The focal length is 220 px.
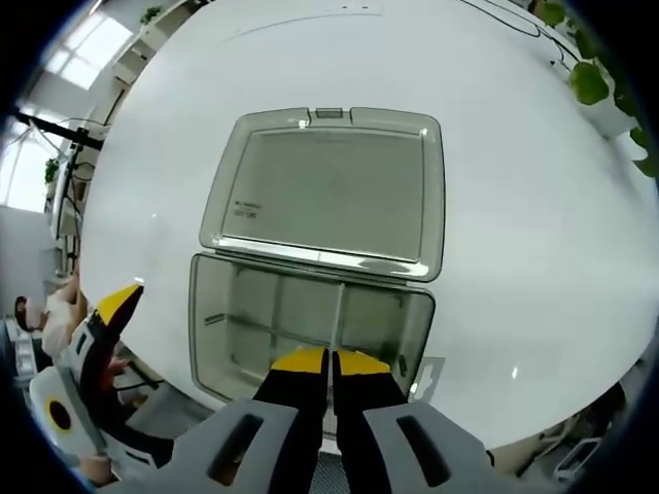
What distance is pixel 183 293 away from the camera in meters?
0.190

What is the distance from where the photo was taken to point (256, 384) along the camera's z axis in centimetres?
17.0

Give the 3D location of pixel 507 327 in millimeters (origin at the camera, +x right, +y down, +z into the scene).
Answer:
(150, 64, 131)

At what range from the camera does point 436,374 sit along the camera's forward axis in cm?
10.4

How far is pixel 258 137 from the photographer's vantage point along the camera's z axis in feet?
0.494

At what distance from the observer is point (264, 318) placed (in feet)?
0.555

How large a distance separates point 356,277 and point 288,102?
182 millimetres

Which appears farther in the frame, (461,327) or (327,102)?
(327,102)

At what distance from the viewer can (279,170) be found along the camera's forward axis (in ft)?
0.479

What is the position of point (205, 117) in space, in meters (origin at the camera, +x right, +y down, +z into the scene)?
(-0.155, -0.167, 0.200)

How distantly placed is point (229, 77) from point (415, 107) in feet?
0.794

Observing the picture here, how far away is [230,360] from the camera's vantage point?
17.5 cm

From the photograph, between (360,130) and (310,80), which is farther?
(310,80)

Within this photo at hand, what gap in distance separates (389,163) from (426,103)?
94 mm

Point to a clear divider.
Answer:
(337, 314)

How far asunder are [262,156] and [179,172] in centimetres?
13.8

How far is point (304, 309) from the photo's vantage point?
0.163 meters

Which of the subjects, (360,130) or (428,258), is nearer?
(428,258)
